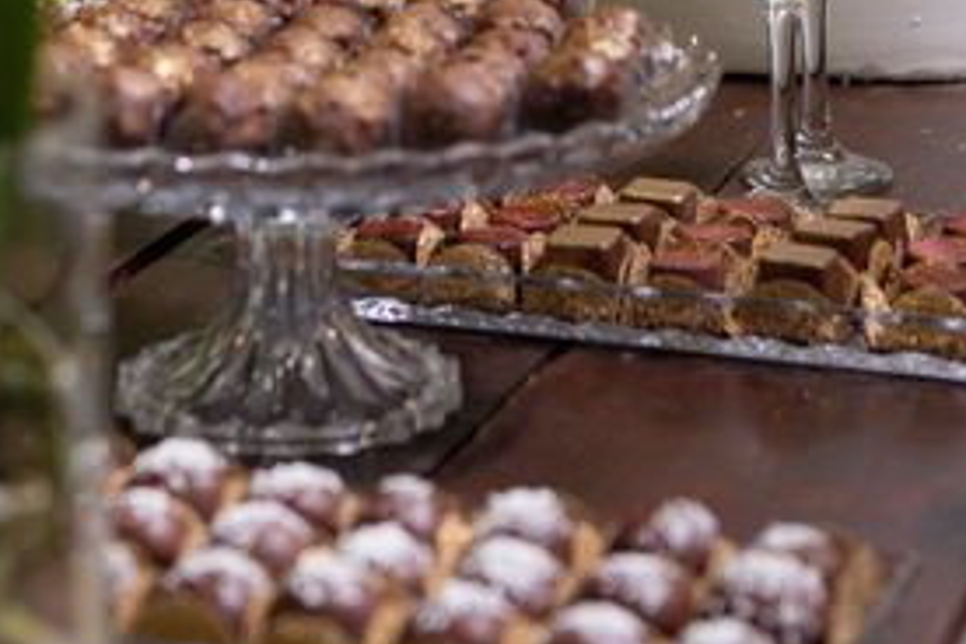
Q: Straight-line distance, the glass serving platter at (722,309) to the glass cake stand at (292,267)? Give it in feet. Number only.
A: 0.6
Q: What's the camera depth reading for the glass cake stand at (292,267)? Give it in feet. Number only.
A: 5.4
